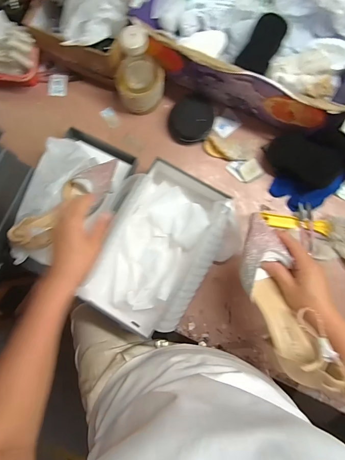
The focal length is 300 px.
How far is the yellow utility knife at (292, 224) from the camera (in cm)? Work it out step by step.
Edges: (263, 218), (331, 228)
Physical span across the view ≈ 13.5 cm
Apparent span = √((331 − 263)² + (228 − 218)²) = 69 px
Depth = focal length × physical span ÷ apparent span = 300 × 13.5 ÷ 69 = 58.7 cm
